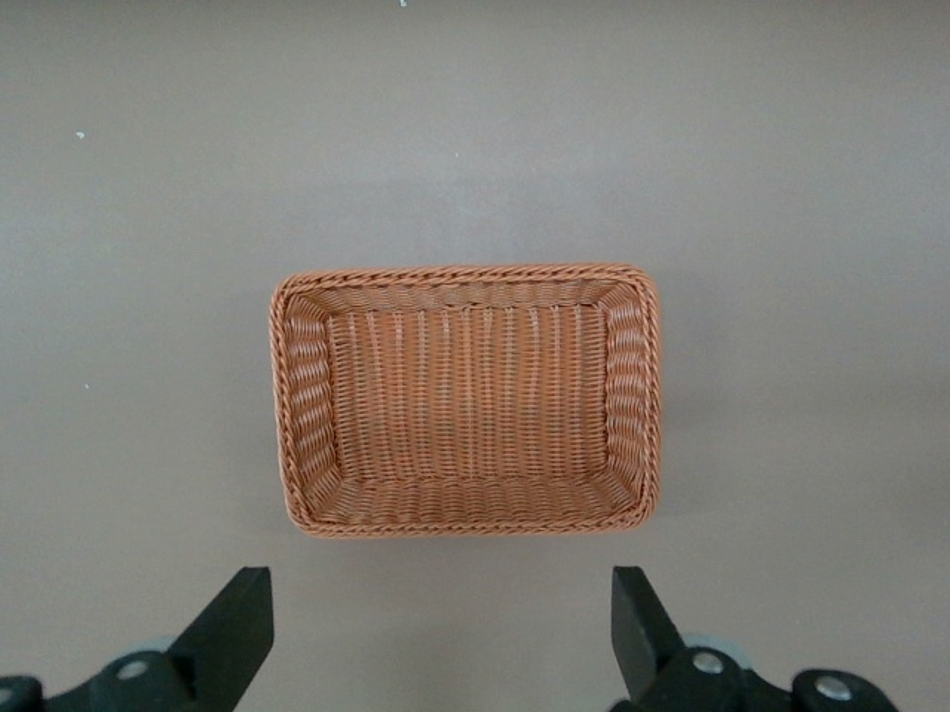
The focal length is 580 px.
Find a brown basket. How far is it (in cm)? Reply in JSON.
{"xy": [453, 399], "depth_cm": 57.2}
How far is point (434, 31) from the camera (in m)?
0.528
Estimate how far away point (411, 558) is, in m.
0.598
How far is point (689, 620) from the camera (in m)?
0.606
